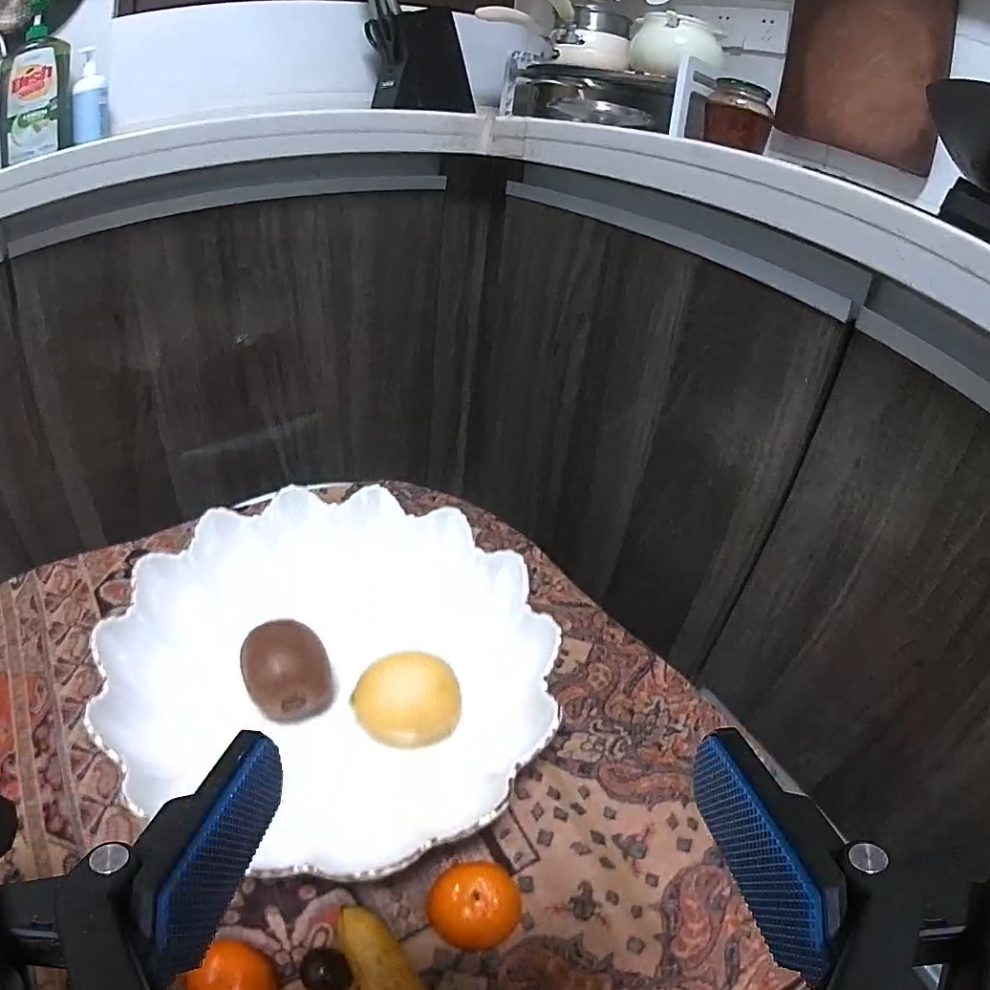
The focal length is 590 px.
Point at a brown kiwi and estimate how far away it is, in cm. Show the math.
Location: (285, 669)
Edge pixels: (270, 621), (302, 719)
Apparent span = √((302 − 270)² + (719 − 621)²) = 103 px
Real span ≈ 6.3 cm
Distance from the camera = focal length × real span ÷ apparent span = 590 × 6.3 ÷ 103 = 36.1 cm
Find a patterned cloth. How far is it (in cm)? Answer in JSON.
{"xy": [632, 870], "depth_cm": 30.3}
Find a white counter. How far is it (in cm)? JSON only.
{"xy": [288, 143], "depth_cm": 35.9}
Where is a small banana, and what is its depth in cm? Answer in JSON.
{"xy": [395, 985], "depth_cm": 22.7}
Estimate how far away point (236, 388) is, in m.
0.501
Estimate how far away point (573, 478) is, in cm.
52.7
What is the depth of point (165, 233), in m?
0.370
